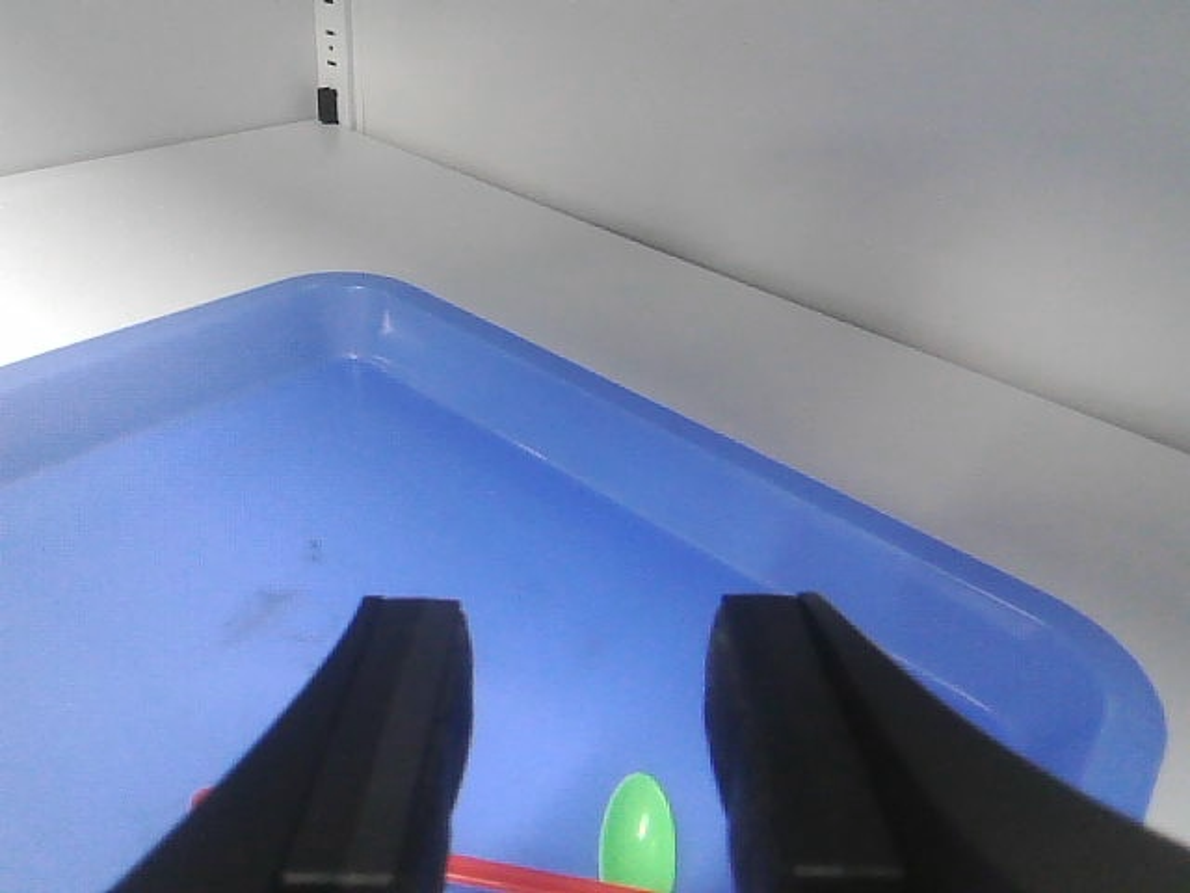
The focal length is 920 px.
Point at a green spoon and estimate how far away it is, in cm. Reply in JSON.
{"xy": [638, 838], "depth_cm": 20.6}
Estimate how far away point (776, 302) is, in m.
0.47
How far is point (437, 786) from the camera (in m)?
0.09
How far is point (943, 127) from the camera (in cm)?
40.5
